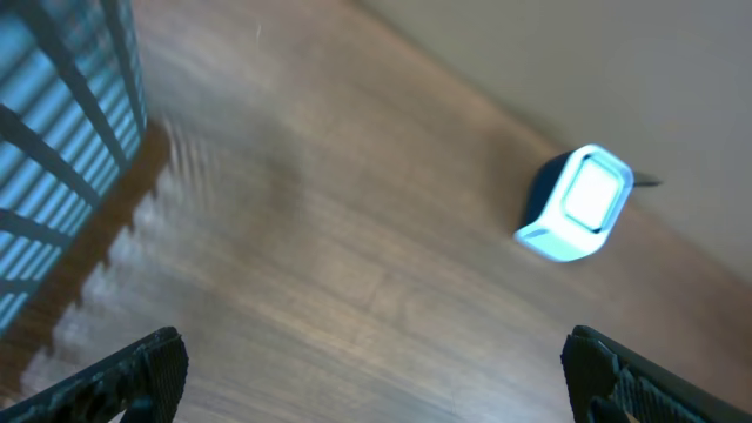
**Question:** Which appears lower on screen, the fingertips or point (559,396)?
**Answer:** Point (559,396) is lower in the image.

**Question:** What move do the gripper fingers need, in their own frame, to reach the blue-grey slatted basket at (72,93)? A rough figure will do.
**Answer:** Using the gripper's own axes, the move from the fingertips to the blue-grey slatted basket is 16 centimeters to the left, 4 centimeters up and 13 centimeters forward.

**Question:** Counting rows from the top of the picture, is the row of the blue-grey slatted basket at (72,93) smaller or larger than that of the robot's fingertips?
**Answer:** The row number is smaller for the blue-grey slatted basket at (72,93).

